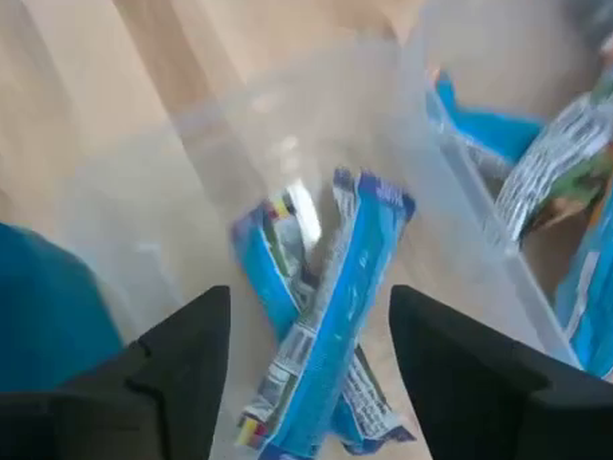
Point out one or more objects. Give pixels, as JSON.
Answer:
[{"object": "clear plastic box", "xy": [240, 172]}]

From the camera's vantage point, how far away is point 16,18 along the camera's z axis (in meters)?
0.22

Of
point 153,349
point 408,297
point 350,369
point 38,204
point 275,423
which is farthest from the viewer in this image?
point 38,204

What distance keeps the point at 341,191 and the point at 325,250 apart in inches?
1.13

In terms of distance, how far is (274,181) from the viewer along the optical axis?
0.753ft

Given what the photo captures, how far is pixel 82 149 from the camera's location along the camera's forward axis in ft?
0.72

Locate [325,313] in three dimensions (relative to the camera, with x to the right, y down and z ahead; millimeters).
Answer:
(7, 35, 183)

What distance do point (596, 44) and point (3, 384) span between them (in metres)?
0.36

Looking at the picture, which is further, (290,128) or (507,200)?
(290,128)

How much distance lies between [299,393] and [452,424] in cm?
10.6

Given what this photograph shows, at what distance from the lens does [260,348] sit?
0.728 feet

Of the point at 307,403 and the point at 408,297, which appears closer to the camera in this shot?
the point at 408,297

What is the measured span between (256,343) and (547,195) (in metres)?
0.16

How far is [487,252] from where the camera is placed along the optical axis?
0.649 feet

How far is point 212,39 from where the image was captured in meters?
0.23

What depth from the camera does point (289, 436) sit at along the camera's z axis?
17.3cm

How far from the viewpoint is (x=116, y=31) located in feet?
0.74

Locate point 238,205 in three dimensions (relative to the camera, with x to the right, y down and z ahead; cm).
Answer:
(-3.6, -1.3, 22.7)
